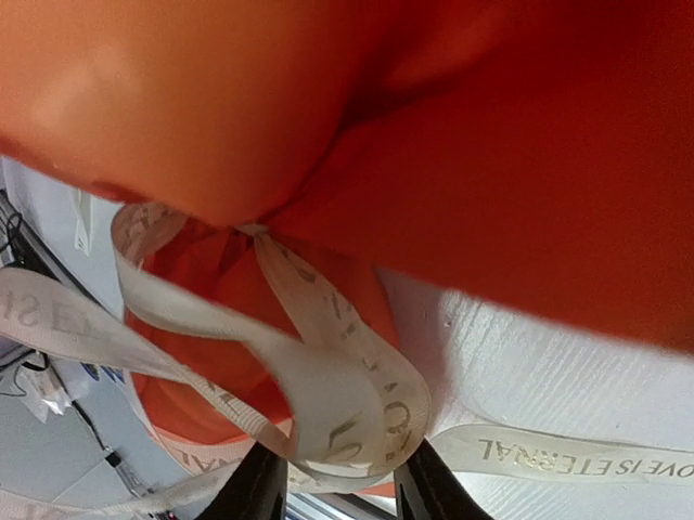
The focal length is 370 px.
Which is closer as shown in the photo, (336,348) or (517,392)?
(336,348)

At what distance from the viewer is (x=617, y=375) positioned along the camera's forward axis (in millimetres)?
102

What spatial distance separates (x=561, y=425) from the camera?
0.396 feet

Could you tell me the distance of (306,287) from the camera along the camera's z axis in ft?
0.301

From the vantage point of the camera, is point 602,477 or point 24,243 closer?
point 602,477

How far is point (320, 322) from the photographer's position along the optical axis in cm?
8.8

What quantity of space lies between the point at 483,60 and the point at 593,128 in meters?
0.037

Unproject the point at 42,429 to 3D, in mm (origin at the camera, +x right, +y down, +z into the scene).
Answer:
(-1215, 693, 1087)

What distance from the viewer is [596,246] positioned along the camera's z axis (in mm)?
90

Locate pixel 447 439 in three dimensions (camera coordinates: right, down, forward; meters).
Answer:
(0.050, 0.082, 0.153)

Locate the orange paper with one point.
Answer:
[488, 130]

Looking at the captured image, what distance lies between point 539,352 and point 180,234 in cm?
12.2

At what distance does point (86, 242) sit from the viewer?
0.901 ft

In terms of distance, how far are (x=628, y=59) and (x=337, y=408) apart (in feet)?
0.389

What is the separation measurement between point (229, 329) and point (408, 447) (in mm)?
54

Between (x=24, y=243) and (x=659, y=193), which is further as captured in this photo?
(x=24, y=243)

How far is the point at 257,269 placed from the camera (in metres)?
0.092

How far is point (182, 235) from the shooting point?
9.8 centimetres
